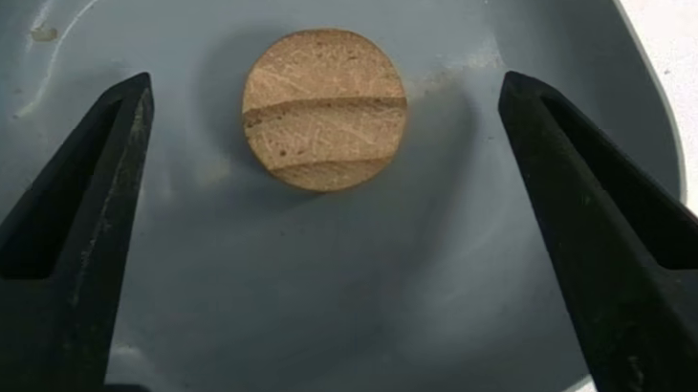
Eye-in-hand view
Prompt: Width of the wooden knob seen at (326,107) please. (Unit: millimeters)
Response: Around 33 mm across.

